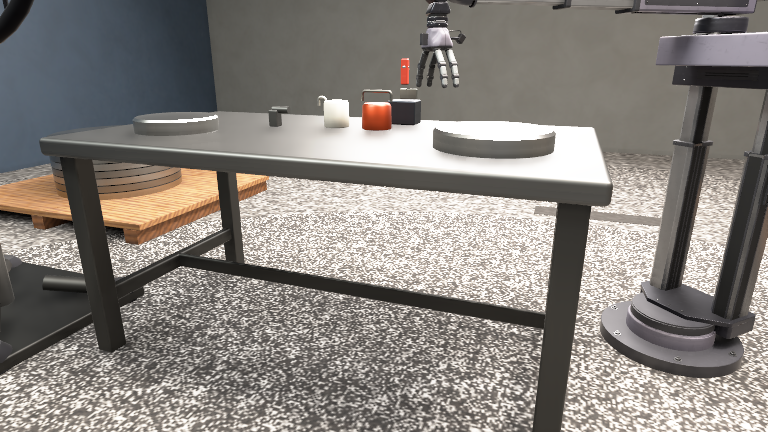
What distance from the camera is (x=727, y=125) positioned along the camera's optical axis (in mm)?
5248

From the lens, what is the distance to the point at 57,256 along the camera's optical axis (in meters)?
2.701

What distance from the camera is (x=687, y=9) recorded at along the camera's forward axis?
1449 millimetres

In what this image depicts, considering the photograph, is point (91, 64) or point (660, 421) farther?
point (91, 64)

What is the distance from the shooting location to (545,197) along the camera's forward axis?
107.1 centimetres

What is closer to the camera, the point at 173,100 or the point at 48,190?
the point at 48,190

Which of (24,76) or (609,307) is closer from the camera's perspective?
(609,307)

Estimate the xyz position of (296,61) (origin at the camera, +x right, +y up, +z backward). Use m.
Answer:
(-1.210, 2.137, -6.760)

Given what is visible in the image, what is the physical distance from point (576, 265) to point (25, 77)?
5.565 m

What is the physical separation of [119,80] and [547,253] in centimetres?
536.0

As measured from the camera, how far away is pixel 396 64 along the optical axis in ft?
20.644

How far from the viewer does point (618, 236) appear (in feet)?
9.871

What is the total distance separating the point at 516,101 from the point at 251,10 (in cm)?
383.4

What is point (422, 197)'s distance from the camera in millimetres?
3850

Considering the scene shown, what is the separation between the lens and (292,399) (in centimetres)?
157.0

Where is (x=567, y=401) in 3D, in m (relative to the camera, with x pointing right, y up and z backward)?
(0.586, -0.593, -1.562)

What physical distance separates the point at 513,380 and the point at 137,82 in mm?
5985

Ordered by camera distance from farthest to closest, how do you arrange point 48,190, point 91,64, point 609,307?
point 91,64 → point 48,190 → point 609,307

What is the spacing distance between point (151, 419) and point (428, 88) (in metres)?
5.412

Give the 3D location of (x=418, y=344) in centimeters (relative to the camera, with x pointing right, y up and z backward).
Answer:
(13.2, -49.2, -187.2)

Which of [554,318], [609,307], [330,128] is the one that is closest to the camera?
[554,318]

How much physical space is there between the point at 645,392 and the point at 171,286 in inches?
80.09

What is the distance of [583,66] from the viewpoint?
18.242 feet
